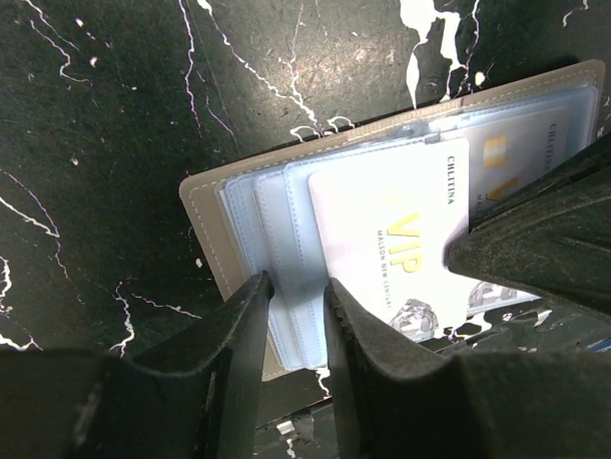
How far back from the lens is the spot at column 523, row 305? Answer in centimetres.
22.1 cm

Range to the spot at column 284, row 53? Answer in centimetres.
11.6 cm

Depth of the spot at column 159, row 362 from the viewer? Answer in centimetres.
6.8 cm

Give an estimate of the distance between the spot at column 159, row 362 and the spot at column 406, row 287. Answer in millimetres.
111 mm

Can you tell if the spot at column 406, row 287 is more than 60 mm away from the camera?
Yes

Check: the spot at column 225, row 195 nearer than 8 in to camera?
Yes

